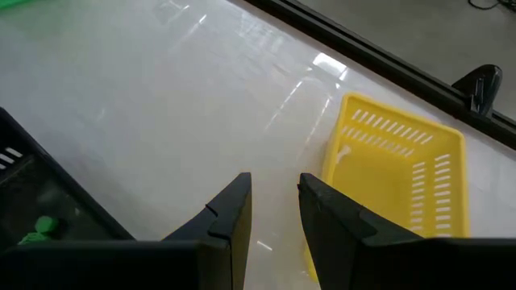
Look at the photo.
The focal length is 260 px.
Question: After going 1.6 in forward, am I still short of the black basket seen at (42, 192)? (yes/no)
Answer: Yes

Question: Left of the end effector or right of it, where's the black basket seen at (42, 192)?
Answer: To grasp the black basket seen at (42, 192), the jaws have to slide left.

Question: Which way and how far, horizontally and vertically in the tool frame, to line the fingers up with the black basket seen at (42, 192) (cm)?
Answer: To center the black basket seen at (42, 192) on the tool axis, the gripper moves 18.4 cm to the left and 5.7 cm down.

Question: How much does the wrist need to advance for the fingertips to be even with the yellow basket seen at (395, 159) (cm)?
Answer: The forward offset of the yellow basket seen at (395, 159) from the gripper's fingertips along the gripper's pointing direction is 14.7 cm.

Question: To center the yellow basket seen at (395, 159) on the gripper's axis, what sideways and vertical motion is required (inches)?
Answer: In the gripper's own frame, pointing the fingers straight at the yellow basket seen at (395, 159) calls for a shift of 5.1 in to the right and 2.1 in down.

